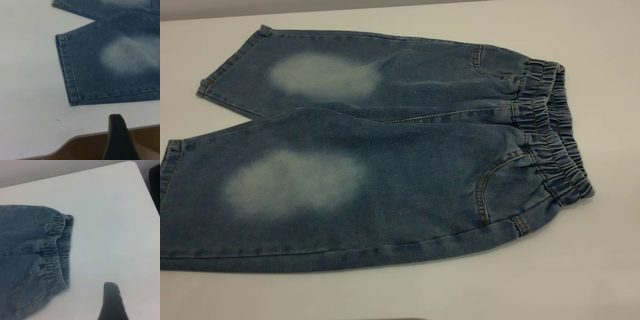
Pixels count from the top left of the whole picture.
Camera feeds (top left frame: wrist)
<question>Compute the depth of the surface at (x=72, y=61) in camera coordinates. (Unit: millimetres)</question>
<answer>454 millimetres</answer>
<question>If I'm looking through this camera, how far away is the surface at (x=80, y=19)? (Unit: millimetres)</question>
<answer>488 millimetres</answer>
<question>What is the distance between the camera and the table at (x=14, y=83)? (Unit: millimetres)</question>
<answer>452 millimetres</answer>
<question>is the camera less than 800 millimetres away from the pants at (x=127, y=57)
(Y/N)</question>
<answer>Y</answer>
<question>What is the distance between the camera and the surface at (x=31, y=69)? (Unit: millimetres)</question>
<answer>460 millimetres</answer>
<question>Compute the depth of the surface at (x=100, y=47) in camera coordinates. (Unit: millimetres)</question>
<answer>462 millimetres</answer>
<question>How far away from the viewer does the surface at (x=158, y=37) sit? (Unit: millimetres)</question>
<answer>467 millimetres</answer>
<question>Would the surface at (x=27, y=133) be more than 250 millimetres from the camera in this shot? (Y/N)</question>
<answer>Y</answer>
